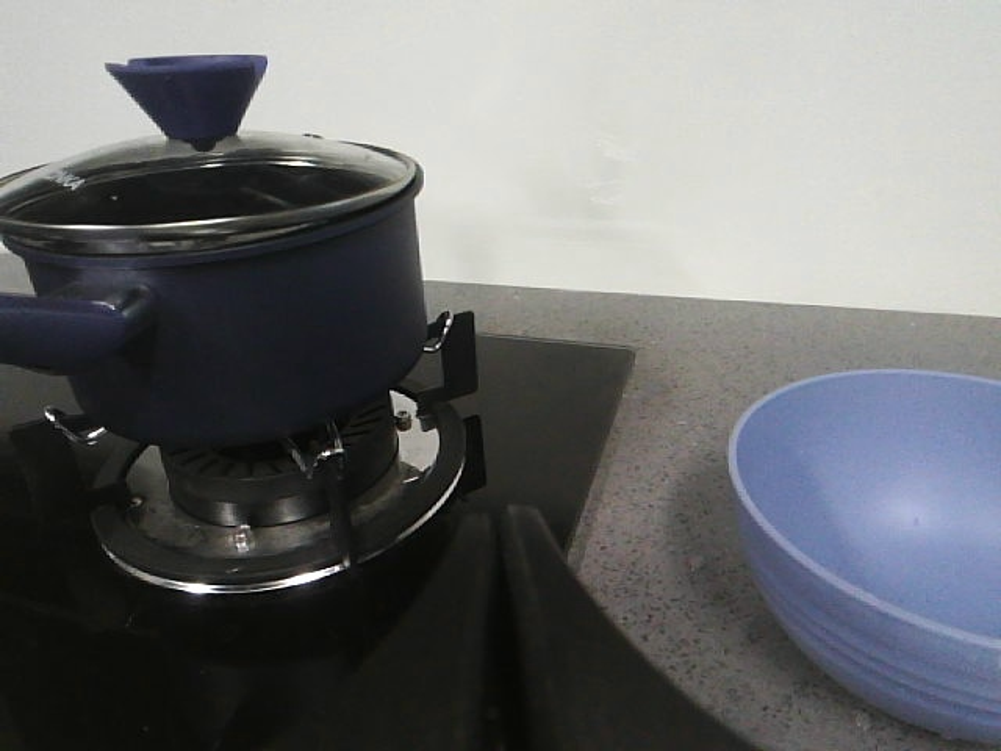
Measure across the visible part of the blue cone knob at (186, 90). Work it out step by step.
Real size: about 3.3 cm
Edges: (186, 57), (186, 141)
Apparent size = 141 - 57 = 84 px
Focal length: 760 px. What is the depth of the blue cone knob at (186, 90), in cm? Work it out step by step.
Distance = focal length * real size / apparent size = 760 * 3.3 / 84 = 29.9 cm
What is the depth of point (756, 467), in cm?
30.1
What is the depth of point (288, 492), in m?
0.33
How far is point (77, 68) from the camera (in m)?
0.62
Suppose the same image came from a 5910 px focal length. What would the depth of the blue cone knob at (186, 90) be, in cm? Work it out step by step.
Distance = focal length * real size / apparent size = 5910 * 3.3 / 84 = 232.2 cm
